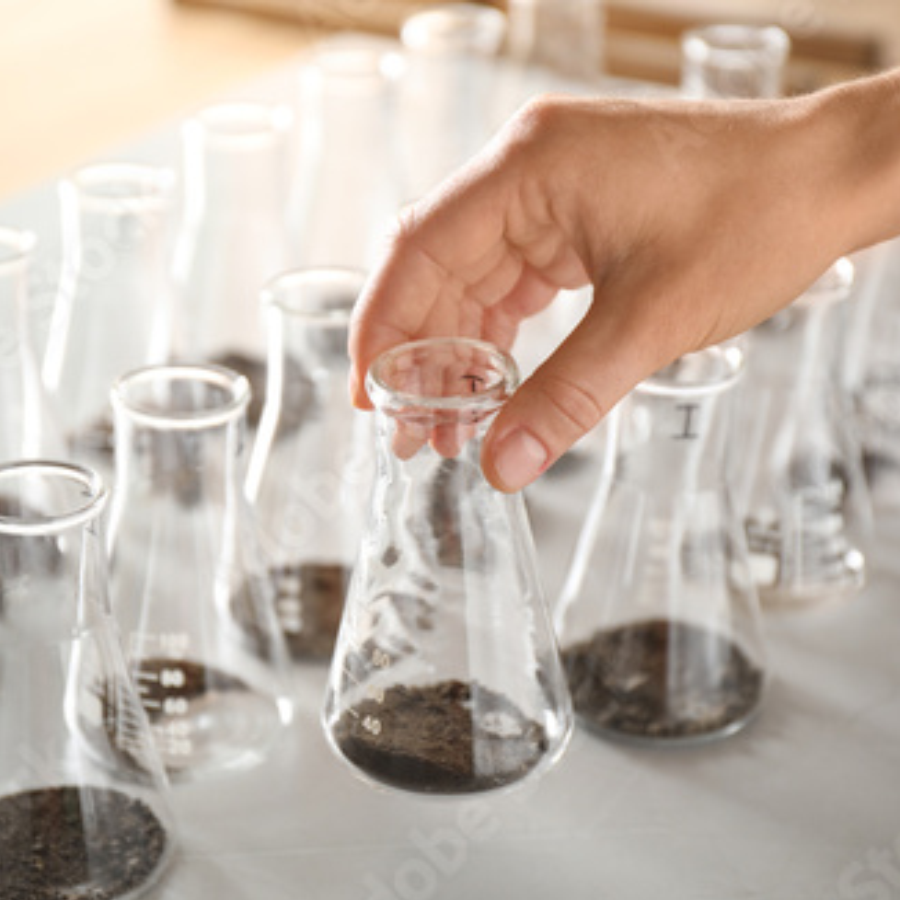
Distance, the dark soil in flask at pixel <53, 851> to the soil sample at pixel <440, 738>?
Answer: approx. 10.2 cm
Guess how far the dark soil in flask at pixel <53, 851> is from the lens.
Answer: approx. 66.5 cm
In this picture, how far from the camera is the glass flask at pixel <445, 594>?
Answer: approx. 67.2 cm
